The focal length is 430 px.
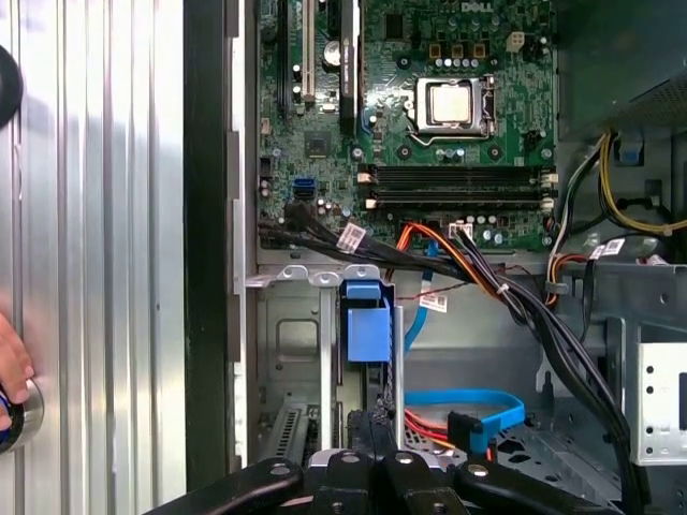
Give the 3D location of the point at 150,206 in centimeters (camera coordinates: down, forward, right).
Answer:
(-4.9, 36.8, -16.6)

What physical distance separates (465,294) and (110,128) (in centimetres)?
34.1

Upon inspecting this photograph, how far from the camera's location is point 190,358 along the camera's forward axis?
0.192 meters

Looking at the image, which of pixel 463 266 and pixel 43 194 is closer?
pixel 463 266

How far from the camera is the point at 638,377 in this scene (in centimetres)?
20.7

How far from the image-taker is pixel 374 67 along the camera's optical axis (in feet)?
1.149

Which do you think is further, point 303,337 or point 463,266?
point 303,337

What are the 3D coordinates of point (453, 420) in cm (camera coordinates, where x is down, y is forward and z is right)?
(6.8, 18.5, 4.9)

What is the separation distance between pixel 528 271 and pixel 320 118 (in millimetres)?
216

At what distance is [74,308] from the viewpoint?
0.368 meters

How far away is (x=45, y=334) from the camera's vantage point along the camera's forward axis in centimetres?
36.8

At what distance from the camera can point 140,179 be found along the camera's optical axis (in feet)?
1.204

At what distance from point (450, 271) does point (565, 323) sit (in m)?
0.093

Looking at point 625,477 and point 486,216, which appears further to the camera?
point 486,216

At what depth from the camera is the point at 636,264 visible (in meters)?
0.251

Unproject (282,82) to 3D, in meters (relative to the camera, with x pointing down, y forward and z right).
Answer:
(-0.147, 0.343, -0.048)

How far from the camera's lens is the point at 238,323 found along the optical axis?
0.654 ft

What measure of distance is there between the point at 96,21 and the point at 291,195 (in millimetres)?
232

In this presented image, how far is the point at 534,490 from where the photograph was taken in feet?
0.334

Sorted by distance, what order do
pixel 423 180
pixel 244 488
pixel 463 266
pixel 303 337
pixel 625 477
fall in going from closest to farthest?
pixel 244 488 → pixel 625 477 → pixel 463 266 → pixel 423 180 → pixel 303 337

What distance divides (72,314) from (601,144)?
0.467 m

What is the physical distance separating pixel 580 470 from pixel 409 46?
0.337 m

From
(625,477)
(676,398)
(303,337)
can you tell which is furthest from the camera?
(303,337)
